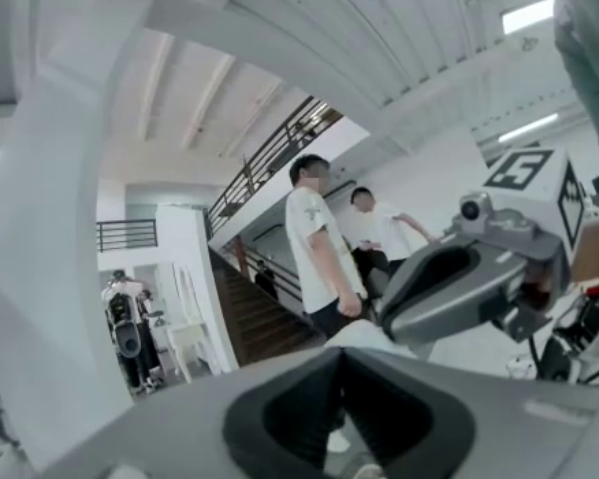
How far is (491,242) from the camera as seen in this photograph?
121 mm

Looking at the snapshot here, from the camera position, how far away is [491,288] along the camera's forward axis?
0.091 meters

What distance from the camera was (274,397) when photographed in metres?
0.060

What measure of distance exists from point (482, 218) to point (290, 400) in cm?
18.6

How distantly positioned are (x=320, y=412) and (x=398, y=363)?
0.043 metres

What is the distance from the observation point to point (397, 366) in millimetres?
74

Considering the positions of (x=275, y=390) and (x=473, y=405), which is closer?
(x=473, y=405)

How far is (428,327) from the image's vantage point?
102 millimetres

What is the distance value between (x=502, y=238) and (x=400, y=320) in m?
0.104

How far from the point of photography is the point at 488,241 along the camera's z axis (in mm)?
124

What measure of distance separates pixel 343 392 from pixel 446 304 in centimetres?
7.9

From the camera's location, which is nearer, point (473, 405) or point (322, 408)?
point (473, 405)

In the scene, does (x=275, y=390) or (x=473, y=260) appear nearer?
(x=275, y=390)

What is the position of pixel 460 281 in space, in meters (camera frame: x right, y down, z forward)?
(0.104, 0.027, 0.109)

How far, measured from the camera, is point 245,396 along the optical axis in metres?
0.060

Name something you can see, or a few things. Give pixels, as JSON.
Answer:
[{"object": "staircase", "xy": [264, 308]}]

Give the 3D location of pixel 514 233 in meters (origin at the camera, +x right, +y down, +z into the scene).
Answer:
(0.151, -0.007, 0.100)

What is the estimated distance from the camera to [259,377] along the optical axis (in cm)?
7.3
